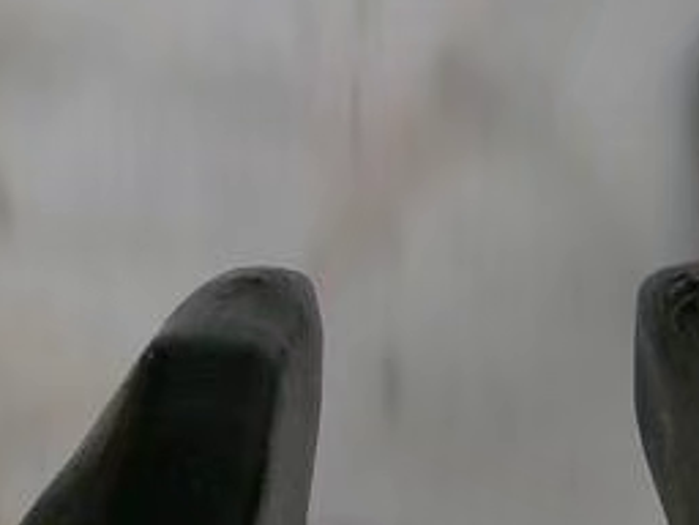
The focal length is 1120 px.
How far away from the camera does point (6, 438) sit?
731 mm

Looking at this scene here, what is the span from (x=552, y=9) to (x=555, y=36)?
0.051 ft

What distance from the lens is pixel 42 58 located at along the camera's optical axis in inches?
27.47

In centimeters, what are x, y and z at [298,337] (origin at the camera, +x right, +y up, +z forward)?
(-0.4, -0.6, 8.5)

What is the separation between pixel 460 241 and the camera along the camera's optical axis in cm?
62.7

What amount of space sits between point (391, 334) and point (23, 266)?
247 mm

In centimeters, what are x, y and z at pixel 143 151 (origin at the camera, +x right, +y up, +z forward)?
(-12.6, 6.9, 67.8)

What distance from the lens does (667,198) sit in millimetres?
592

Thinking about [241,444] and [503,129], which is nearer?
[241,444]

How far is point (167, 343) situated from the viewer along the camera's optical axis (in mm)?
79

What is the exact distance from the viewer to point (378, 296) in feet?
2.101

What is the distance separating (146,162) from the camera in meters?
0.678

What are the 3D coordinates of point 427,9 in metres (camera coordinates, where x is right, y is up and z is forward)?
(0.044, 0.146, 0.626)

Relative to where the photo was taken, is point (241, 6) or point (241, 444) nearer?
point (241, 444)

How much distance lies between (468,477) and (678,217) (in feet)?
0.615

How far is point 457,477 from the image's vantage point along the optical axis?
2.072ft

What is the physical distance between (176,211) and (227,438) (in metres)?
0.614

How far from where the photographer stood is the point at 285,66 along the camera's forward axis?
25.64 inches

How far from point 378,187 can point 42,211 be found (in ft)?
0.724

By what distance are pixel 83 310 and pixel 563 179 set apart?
30.8 centimetres
